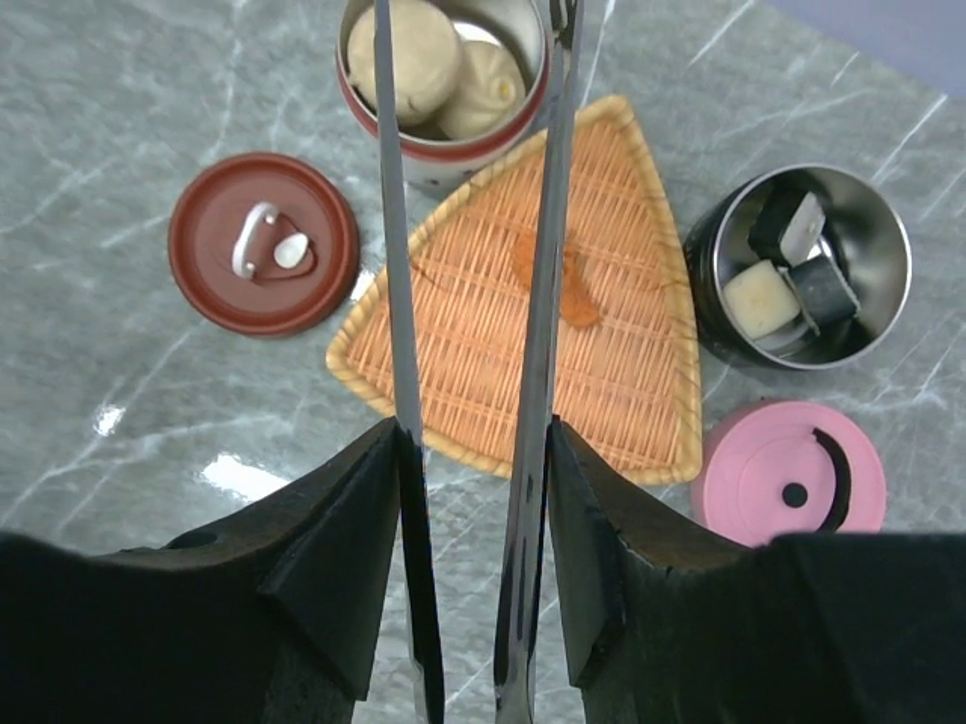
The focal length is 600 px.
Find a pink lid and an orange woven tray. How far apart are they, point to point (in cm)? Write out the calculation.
Pink lid: pixel (790, 466), depth ~ 38.1 cm
Orange woven tray: pixel (628, 377), depth ~ 37.7 cm
Difference across the image ~ 12.0 cm
Depth difference = 38.1 - 37.7 = 0.4 cm
Distance = sqrt(difference across the image**2 + depth difference**2) = sqrt(12.0**2 + 0.4**2) = 12.0 cm
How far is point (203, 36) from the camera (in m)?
0.382
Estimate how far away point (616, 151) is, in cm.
34.3
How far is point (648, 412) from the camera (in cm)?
37.1
